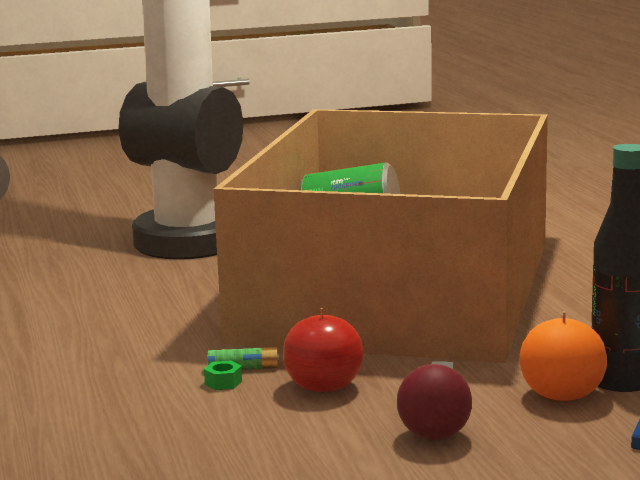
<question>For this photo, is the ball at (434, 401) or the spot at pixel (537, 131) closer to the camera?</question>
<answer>The ball at (434, 401)</answer>
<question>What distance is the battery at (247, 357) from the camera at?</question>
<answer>Approximately 1.38 m</answer>
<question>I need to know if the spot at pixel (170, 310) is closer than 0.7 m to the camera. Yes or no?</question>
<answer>No</answer>
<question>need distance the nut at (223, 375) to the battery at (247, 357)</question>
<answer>Approximately 0.05 m</answer>
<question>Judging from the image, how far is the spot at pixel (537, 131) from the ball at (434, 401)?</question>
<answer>Approximately 0.53 m</answer>
